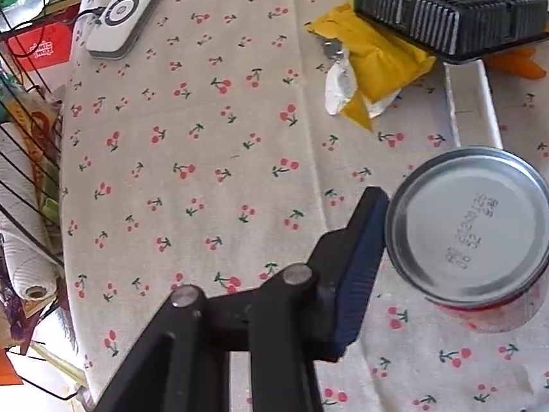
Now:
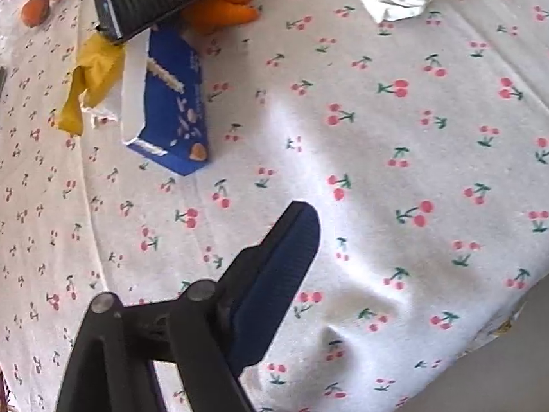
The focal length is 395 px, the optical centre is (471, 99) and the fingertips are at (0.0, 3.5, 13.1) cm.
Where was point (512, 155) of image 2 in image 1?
out of view
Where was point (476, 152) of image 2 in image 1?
out of view
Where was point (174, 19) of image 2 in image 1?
[489, 57]
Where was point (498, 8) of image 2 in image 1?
out of view
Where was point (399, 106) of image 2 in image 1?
out of view
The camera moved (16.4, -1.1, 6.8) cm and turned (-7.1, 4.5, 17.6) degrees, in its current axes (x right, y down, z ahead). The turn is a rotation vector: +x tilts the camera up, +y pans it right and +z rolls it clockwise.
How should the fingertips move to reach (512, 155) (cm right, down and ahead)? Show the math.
Match in image 1: out of view, so can't triangulate
Depth ≈ 20.3 cm
Right of the camera = (x − centre x) × depth / focal length = (512 − 471) × 20.3 / 395 = 2.1 cm
Down from the camera = (y − centre y) × depth / focal length = (155 − 99) × 20.3 / 395 = 2.9 cm
Offset = (right, down, depth) − fingertips = (2.1, 2.9, 20.3) − (0.0, 3.5, 13.1) = (2.1, -0.6, 7.2) cm
Between the fingers? no
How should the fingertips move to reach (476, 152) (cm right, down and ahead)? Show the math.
Match in image 1: out of view, so can't triangulate
Depth ≈ 20.2 cm
Right of the camera = (x − centre x) × depth / focal length = (476 − 471) × 20.2 / 395 = 0.3 cm
Down from the camera = (y − centre y) × depth / focal length = (152 − 99) × 20.2 / 395 = 2.7 cm
Offset = (right, down, depth) − fingertips = (0.3, 2.7, 20.2) − (0.0, 3.5, 13.1) = (0.3, -0.8, 7.1) cm
Between the fingers? no
